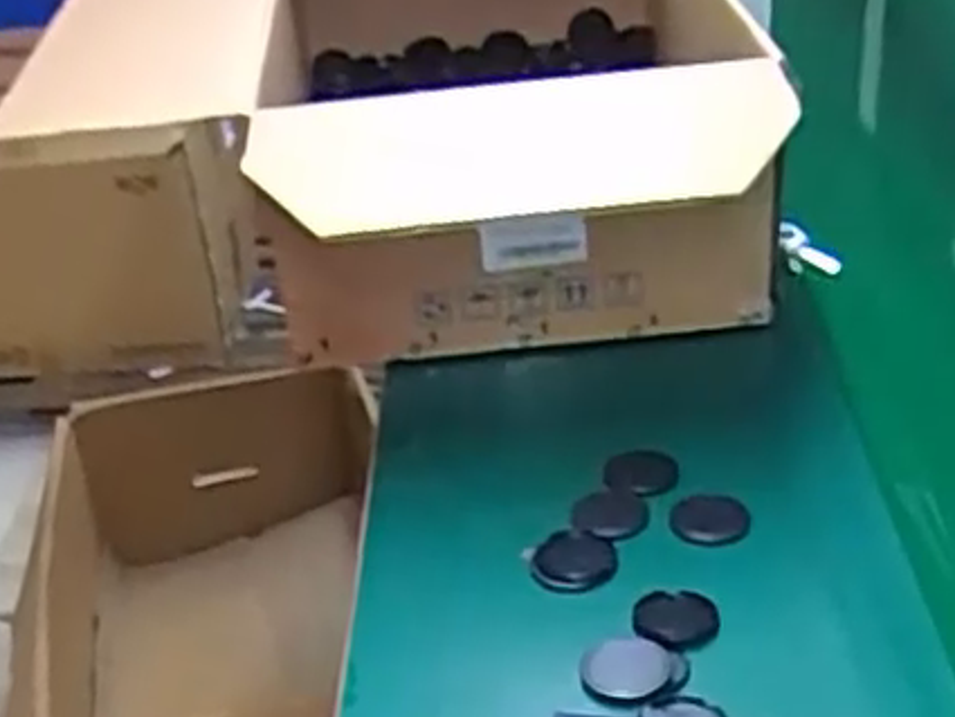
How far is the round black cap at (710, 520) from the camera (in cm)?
90.0
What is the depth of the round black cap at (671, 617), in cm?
82.4
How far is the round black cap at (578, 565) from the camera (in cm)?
87.5
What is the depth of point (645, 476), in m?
0.952
